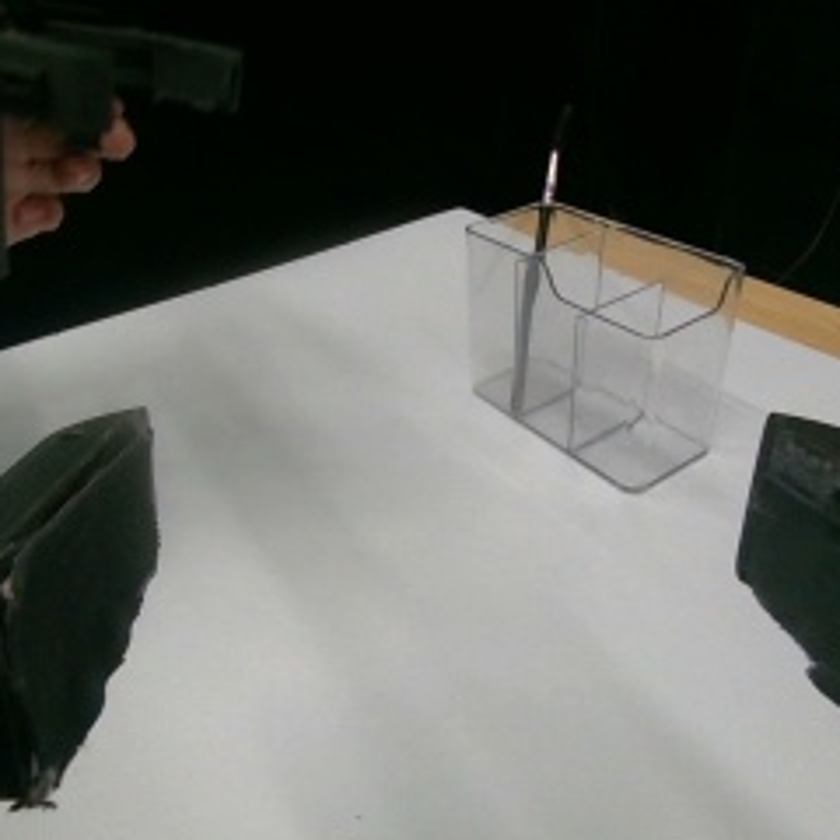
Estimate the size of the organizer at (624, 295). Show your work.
True span ≈ 13.1 cm
Edge pixels: (471, 306), (717, 386)
Span in pixels = √((717 - 471)² + (386 - 306)²) = 259 px
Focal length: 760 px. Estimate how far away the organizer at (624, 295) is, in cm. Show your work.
Distance = focal length · true span / span in pixels = 760 · 13.1 / 259 = 38.4 cm
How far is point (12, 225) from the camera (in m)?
0.342
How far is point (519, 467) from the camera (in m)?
0.390
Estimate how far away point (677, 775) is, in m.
0.250
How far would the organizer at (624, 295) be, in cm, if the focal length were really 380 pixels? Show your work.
Distance = focal length · true span / span in pixels = 380 · 13.1 / 259 = 19.2 cm
